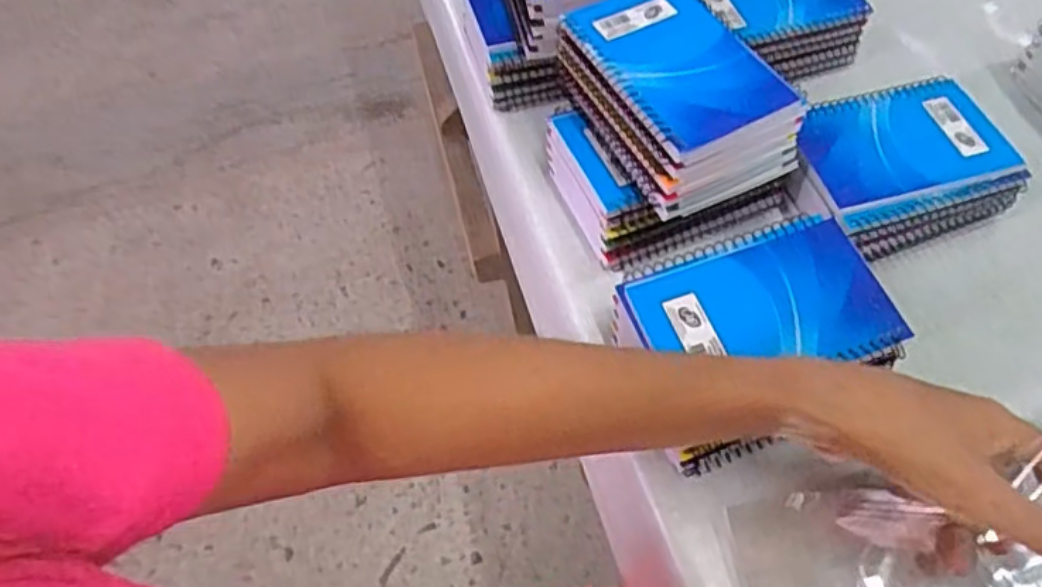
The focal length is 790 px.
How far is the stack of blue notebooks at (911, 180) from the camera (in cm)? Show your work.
Opposite edges: (794, 204), (999, 129)
Actual span ≈ 14.1 cm
Apparent span = sqrt((999 - 794)^2 + (204 - 129)^2) = 218 px
Depth = focal length * actual span / apparent span = 790 * 14.1 / 218 = 51.1 cm
